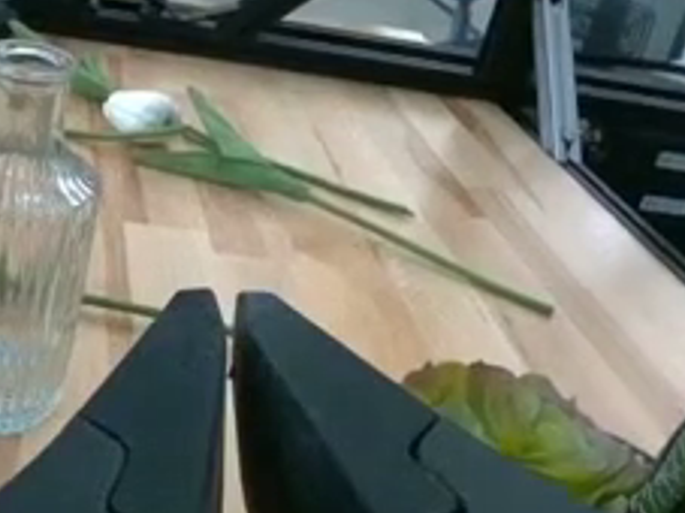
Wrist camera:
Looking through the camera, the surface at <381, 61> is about 84.9 cm away.
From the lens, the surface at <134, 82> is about 69.4 cm away.
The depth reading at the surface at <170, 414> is 7.5 cm.
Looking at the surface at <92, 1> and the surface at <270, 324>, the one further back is the surface at <92, 1>.
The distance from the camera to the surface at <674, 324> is 60.8 cm.
